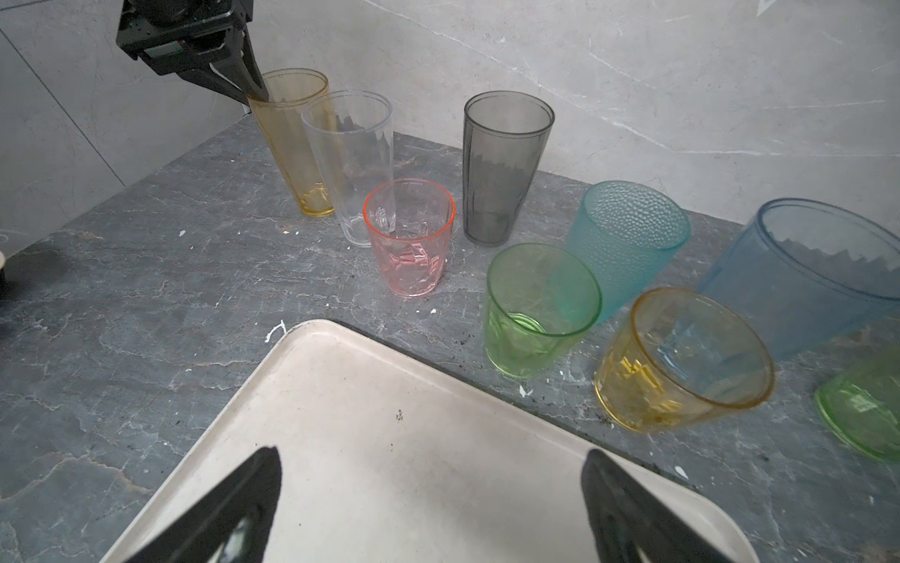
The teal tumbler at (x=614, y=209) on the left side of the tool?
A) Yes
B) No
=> B
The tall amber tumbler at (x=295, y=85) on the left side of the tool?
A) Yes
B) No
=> A
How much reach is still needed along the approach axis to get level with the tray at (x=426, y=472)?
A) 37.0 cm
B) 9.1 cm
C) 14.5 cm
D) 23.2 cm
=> B
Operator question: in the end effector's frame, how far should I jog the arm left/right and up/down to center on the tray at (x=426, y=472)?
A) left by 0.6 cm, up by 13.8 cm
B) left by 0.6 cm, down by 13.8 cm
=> B
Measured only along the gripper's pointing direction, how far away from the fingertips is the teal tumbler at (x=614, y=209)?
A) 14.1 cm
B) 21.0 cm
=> B
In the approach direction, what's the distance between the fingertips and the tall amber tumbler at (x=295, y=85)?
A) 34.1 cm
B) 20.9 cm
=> A
